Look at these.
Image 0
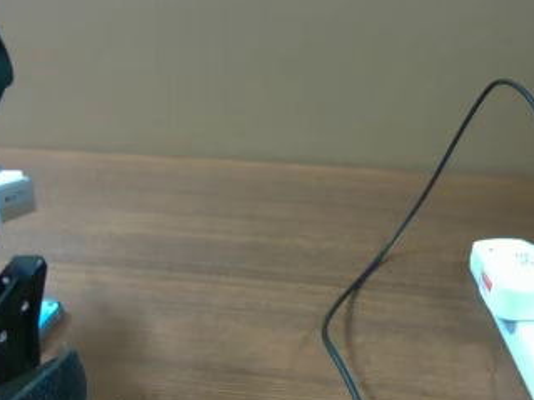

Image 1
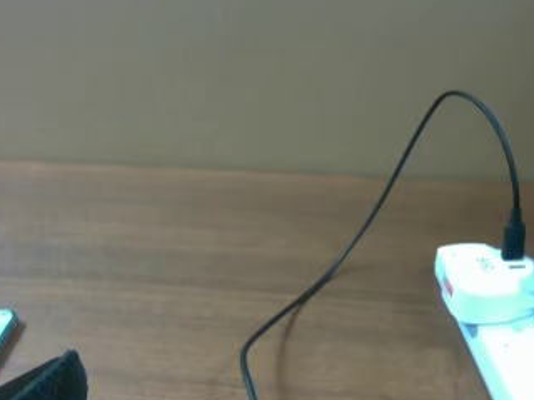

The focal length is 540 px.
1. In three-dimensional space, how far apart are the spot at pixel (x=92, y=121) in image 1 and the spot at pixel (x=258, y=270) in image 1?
It comes to 328 mm.
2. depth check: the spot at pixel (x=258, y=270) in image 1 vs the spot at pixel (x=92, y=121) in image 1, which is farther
Looks like the spot at pixel (x=92, y=121) in image 1.
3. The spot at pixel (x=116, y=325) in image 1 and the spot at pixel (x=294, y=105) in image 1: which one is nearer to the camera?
The spot at pixel (x=116, y=325) in image 1, by the look of it.
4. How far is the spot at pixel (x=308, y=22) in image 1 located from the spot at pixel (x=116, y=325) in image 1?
Roughly 362 mm.
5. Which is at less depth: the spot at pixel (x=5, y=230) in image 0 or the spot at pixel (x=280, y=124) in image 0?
Closer: the spot at pixel (x=5, y=230) in image 0
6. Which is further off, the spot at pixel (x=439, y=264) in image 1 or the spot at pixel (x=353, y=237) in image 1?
The spot at pixel (x=353, y=237) in image 1 is more distant.
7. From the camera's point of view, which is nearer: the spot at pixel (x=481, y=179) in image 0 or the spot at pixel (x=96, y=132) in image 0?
The spot at pixel (x=481, y=179) in image 0 is the nearer one.
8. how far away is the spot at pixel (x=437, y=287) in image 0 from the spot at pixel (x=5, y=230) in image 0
Roughly 398 mm.
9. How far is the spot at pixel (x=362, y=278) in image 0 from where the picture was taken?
Close to 437 mm.
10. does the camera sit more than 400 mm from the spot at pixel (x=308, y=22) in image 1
Yes.
